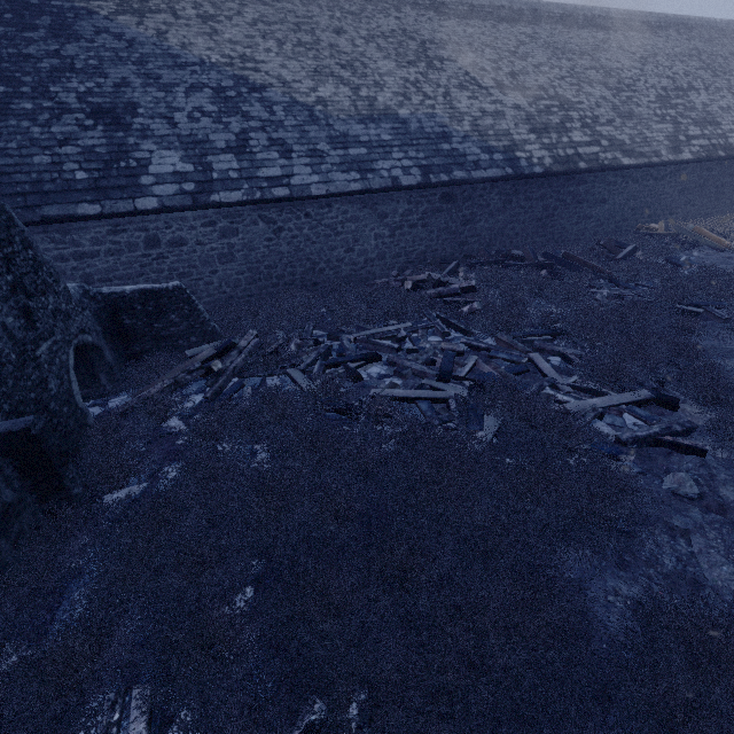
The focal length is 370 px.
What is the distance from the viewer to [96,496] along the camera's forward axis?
14.1 feet

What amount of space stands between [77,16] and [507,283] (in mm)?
13451

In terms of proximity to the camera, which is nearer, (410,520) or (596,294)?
(410,520)

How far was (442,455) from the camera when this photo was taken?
14.3 ft

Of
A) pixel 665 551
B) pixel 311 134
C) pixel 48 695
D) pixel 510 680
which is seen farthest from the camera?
pixel 311 134

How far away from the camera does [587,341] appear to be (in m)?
7.21

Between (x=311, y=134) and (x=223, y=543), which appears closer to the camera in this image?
(x=223, y=543)

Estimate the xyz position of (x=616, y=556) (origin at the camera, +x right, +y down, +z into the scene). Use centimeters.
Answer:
(251, 191, 370)

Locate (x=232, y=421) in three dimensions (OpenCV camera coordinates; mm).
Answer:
(-2027, 819, 5520)

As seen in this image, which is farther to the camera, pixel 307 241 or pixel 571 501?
pixel 307 241

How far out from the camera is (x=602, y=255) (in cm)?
1200

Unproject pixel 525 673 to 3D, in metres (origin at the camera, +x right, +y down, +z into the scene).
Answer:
(1.17, 2.25, 2.70)

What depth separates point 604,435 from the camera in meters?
5.13

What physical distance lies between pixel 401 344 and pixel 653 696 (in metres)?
6.29

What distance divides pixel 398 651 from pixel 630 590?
2.24 meters

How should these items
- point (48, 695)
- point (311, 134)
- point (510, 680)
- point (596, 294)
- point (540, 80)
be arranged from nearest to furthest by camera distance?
1. point (510, 680)
2. point (48, 695)
3. point (596, 294)
4. point (311, 134)
5. point (540, 80)

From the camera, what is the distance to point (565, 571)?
3.30 m

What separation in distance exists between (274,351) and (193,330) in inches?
70.6

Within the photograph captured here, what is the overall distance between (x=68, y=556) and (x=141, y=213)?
24.4 feet

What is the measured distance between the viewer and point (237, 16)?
438 inches

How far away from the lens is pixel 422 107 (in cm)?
1171

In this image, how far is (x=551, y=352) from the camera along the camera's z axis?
23.5 ft

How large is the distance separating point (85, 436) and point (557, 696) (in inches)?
242
